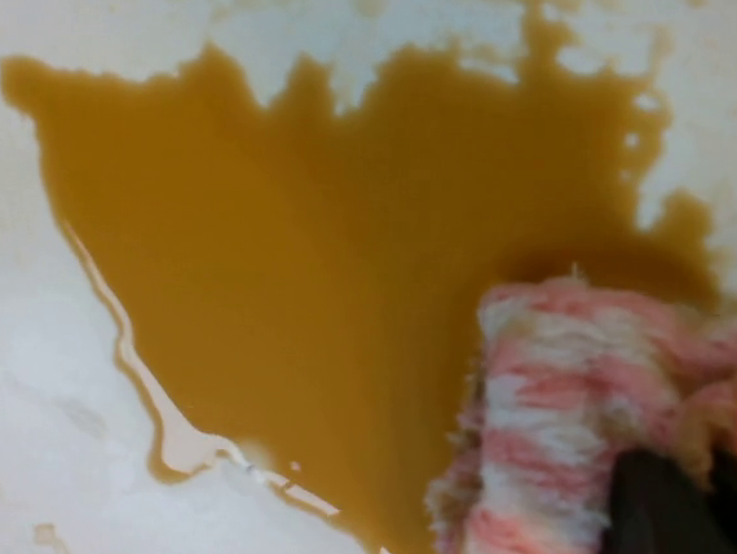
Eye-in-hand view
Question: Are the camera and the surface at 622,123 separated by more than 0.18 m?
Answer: No

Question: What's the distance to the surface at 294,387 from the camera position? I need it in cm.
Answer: 16.3 cm

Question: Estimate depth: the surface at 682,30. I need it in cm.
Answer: 12.7 cm

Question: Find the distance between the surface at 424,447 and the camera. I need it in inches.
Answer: 6.1 in

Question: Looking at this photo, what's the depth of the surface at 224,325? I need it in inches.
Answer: 6.5 in

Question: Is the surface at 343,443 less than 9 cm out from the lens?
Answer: No

